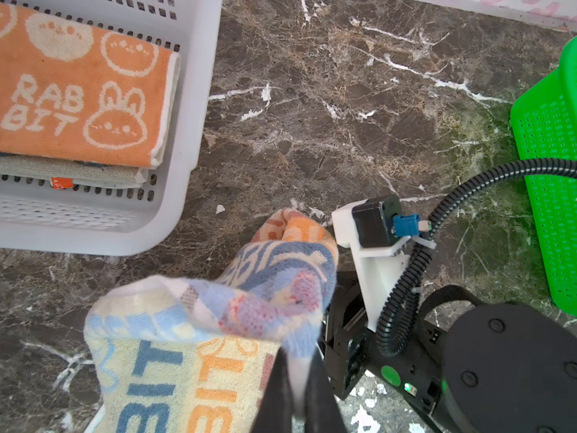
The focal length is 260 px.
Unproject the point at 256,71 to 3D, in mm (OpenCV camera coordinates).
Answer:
(-39, -166, 317)

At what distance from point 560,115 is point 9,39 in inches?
23.12

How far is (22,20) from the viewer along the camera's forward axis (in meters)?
0.23

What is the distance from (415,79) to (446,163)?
0.12 meters

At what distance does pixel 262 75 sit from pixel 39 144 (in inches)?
8.89

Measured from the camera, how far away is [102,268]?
265 mm

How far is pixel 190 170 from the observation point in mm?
190

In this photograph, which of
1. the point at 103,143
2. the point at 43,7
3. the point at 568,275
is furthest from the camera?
the point at 568,275

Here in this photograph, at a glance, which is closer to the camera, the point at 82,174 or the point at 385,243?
the point at 385,243

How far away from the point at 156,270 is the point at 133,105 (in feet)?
0.50

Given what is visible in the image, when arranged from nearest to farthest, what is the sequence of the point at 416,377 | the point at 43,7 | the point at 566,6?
the point at 416,377 < the point at 43,7 < the point at 566,6

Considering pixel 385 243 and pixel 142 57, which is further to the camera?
pixel 142 57

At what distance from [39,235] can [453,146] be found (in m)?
0.45

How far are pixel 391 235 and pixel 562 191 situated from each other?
1.057ft

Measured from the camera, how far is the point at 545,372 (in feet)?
0.35

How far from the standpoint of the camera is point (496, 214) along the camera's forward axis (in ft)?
1.22

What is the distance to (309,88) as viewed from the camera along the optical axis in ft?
1.08

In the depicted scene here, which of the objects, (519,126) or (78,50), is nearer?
(78,50)

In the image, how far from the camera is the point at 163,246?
0.913 ft

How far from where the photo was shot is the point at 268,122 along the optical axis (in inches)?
12.38

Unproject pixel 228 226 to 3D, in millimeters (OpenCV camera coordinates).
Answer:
(-67, 10, 293)

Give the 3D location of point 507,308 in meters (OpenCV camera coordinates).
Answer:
(0.104, 0.041, 0.122)

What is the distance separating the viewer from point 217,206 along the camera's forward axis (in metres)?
0.29
